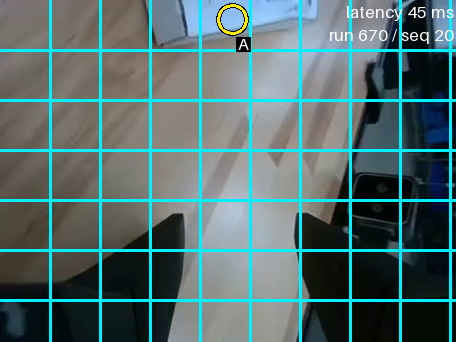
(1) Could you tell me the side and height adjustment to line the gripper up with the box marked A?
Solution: 0.4 cm left, 7.1 cm up
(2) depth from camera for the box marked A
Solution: 11.7 cm
